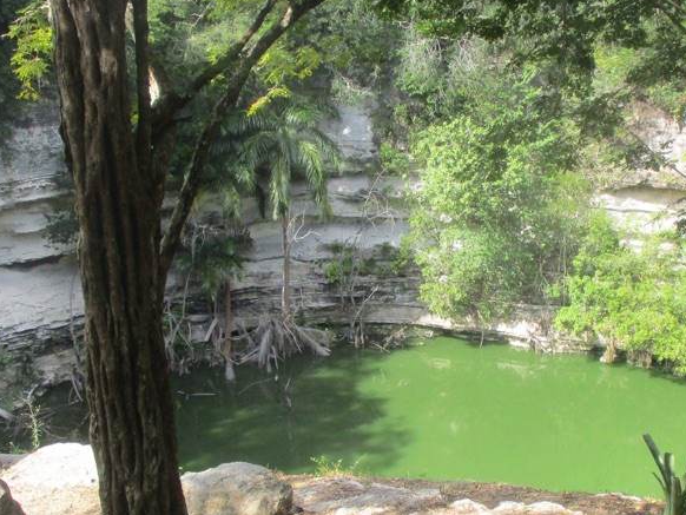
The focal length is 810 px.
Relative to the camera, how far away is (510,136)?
6062mm

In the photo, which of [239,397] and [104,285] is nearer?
[104,285]

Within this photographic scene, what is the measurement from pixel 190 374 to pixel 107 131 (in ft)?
44.6

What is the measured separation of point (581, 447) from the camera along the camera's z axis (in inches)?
480

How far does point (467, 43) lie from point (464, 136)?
282 cm

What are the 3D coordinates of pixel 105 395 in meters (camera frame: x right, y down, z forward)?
(-0.74, 0.43, 2.59)

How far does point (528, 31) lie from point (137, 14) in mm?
2846

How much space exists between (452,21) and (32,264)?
12383 millimetres

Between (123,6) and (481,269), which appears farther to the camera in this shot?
(481,269)

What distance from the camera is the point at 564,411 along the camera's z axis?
1379 cm

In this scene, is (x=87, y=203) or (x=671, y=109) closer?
(x=87, y=203)

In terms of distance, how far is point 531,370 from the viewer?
51.5ft

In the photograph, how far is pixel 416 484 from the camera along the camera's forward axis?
6880 mm

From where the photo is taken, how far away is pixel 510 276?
16.1 meters

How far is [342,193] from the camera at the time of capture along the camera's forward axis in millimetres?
18064

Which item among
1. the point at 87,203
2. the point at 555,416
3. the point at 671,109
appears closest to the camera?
the point at 87,203

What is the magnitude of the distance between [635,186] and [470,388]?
17.3ft

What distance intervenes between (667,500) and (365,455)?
8.07 metres

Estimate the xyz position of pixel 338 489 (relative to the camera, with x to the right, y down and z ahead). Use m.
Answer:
(-0.03, 1.87, 6.48)

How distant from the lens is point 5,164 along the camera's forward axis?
14371 mm

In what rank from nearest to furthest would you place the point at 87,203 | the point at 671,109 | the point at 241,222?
the point at 87,203, the point at 671,109, the point at 241,222

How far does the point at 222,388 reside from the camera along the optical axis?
15297 mm

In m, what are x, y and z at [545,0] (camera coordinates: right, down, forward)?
(1.14, -1.45, 4.52)
